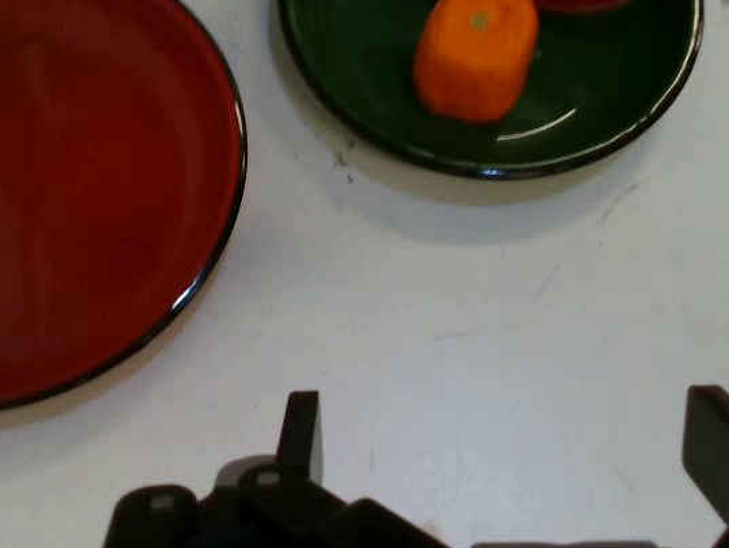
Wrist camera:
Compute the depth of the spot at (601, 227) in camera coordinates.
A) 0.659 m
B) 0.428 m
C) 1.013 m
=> B
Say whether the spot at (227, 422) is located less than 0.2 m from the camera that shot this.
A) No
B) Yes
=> A
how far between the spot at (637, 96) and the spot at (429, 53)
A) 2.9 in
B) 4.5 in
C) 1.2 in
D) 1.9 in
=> B
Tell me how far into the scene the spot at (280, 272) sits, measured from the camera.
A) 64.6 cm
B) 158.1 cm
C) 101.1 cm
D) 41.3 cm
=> D
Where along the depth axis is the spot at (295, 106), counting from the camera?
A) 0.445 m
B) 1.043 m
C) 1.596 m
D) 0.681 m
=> A
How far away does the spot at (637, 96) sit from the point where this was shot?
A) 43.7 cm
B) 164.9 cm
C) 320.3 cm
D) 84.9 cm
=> A
